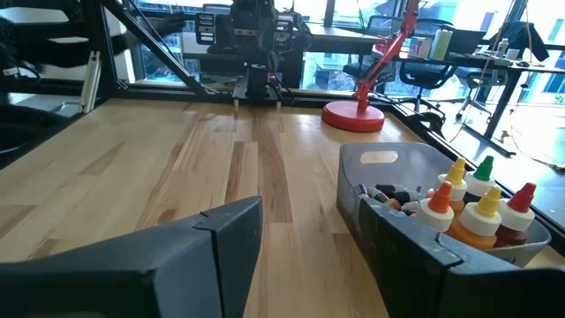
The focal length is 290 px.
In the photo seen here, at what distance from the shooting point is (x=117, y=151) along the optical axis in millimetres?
473

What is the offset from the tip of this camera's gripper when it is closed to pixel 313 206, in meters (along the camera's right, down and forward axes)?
(0.025, 0.047, 0.281)

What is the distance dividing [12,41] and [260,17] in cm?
58.7

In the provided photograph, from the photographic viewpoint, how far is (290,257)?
1.013 feet

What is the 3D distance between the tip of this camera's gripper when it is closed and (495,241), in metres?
0.21

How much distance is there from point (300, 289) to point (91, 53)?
707 mm

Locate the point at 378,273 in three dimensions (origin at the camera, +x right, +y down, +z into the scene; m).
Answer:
(0.028, 0.036, 0.089)

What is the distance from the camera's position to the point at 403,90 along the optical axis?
11.664 ft

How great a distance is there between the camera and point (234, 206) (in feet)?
0.30

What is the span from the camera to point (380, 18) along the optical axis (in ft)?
11.14

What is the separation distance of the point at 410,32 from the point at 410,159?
0.45 meters

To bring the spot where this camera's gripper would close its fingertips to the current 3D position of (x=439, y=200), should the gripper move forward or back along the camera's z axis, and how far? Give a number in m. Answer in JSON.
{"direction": "forward", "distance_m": 0.120}

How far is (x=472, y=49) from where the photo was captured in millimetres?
2525

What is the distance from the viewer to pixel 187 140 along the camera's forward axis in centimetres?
53.5

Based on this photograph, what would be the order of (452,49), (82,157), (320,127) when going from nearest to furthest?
1. (82,157)
2. (320,127)
3. (452,49)

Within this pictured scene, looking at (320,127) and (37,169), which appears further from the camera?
(320,127)

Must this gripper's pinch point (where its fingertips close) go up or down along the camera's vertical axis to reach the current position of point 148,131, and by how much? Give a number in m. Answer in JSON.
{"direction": "up", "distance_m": 0.071}

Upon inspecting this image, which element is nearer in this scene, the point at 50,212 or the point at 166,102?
the point at 50,212

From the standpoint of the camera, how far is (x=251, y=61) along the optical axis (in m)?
0.69

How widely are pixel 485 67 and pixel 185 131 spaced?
2.75 metres

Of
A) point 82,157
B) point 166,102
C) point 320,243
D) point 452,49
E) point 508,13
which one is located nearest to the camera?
point 320,243

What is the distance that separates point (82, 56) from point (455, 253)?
876mm

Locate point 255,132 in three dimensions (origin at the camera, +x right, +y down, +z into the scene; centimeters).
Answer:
(-6.7, -5.3, 59.0)

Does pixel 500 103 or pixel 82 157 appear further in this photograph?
pixel 500 103

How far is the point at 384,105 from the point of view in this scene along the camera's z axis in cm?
78.1

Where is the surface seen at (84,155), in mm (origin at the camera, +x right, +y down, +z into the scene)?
(-329, -5, 455)

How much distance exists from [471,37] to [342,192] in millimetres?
2817
